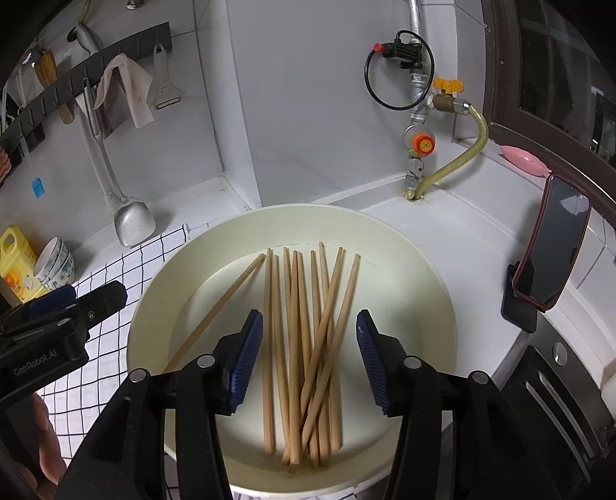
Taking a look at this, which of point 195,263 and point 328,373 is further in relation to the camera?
point 195,263

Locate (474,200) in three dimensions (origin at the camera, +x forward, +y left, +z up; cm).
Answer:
(32.8, -28.8, 10.8)

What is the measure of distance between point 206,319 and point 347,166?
29.9cm

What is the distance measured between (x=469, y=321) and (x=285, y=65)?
380mm

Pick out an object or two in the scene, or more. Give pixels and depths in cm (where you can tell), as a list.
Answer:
- phone [554,242]
- cream round basin [431,265]: 19.5 cm

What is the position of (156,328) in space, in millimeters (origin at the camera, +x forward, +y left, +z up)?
(203, 160, -69)

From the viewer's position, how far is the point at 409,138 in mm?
315

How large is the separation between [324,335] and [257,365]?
2.78 inches

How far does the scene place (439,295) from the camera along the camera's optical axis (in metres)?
0.179

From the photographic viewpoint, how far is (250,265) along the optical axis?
11.63 inches

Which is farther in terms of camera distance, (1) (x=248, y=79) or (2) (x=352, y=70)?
(2) (x=352, y=70)

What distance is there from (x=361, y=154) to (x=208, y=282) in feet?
0.984

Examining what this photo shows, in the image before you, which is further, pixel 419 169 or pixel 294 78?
pixel 419 169

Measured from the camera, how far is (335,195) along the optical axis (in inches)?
14.58

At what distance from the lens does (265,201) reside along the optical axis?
0.319 meters

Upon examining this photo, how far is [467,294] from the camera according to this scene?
0.855 ft

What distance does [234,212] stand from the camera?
43.3 centimetres

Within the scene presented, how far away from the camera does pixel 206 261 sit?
0.274 metres
